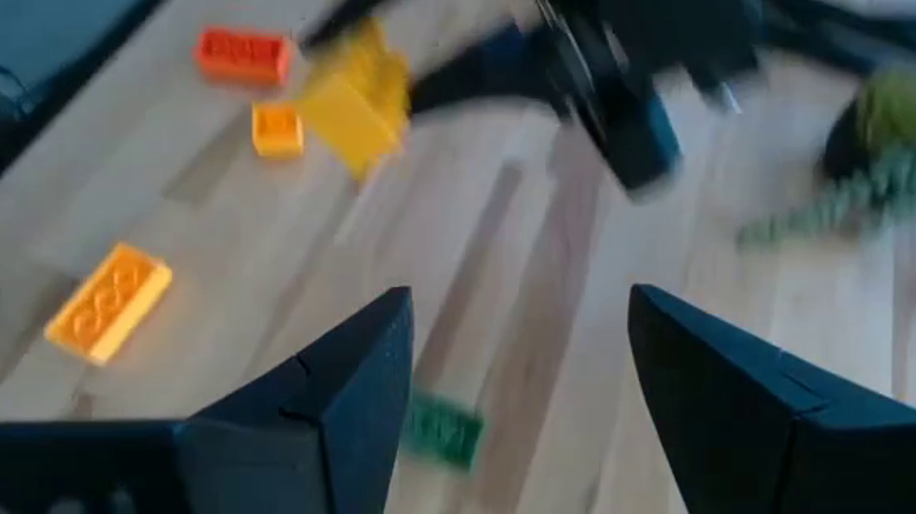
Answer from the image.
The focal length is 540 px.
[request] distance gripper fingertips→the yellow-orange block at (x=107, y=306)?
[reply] 12.4in
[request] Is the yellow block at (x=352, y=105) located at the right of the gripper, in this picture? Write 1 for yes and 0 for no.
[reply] 0
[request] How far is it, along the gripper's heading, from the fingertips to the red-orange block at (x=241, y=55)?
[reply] 13.2in
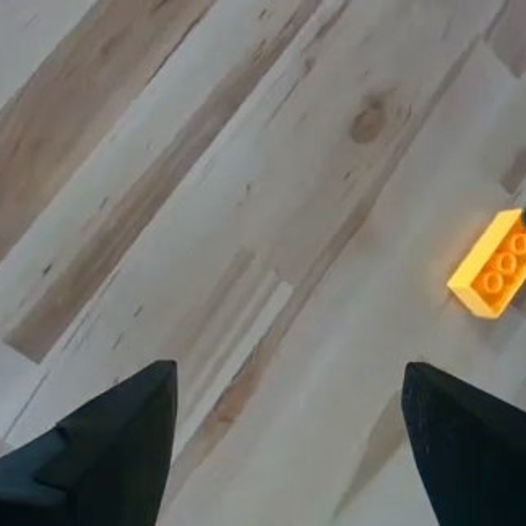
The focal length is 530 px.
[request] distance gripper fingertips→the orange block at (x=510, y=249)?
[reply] 10.6in
